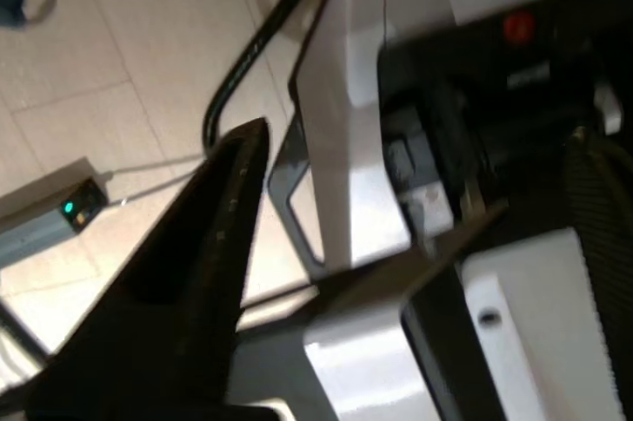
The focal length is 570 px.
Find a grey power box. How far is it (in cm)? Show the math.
Position in the image: (47, 223)
Endpoints: (19, 211), (38, 252)
Apparent span = √((38 − 19)² + (252 − 211)²) = 45 px
Actual span ≈ 7.7 cm
Depth = focal length × actual span / apparent span = 570 × 7.7 / 45 = 97.5 cm
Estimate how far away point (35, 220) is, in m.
0.94
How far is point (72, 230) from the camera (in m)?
0.95
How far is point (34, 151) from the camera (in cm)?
96.5
